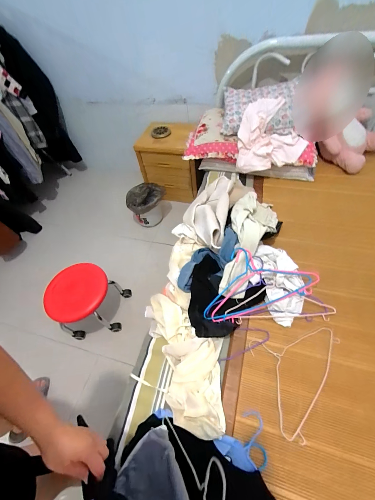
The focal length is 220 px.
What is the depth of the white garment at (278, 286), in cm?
86.1
